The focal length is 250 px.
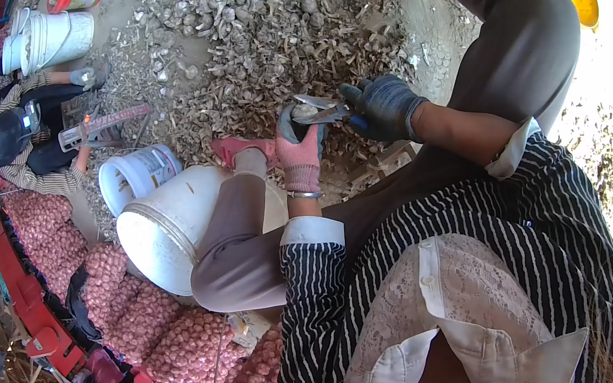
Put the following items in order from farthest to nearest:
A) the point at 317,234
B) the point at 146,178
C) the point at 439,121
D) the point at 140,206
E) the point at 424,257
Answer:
the point at 146,178
the point at 140,206
the point at 317,234
the point at 439,121
the point at 424,257

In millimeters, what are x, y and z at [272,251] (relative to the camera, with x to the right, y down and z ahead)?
(-67, 119, 482)

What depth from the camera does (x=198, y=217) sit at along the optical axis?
1.955 ft

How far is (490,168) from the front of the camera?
26.4 cm

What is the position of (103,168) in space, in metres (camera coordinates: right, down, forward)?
(-0.711, -0.077, 0.658)

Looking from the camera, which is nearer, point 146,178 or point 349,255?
point 349,255

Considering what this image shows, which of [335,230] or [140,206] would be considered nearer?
[335,230]

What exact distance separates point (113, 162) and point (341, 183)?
2.465ft

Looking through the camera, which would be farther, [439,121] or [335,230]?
[335,230]

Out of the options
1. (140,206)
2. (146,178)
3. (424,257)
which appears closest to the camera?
(424,257)

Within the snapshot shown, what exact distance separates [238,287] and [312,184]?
0.24 meters

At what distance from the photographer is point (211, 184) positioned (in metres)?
0.73

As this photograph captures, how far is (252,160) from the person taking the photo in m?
0.66

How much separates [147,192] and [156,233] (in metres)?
0.17

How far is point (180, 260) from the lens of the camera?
2.496 ft

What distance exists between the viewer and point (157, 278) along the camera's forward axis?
646mm

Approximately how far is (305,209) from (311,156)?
86mm

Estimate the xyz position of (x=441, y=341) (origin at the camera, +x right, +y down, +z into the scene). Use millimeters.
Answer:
(113, 123, 156)

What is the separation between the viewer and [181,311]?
1320 millimetres

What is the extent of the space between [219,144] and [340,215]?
44.1 cm

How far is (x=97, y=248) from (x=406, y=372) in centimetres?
177.0

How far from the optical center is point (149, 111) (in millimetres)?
762

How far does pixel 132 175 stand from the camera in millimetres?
639
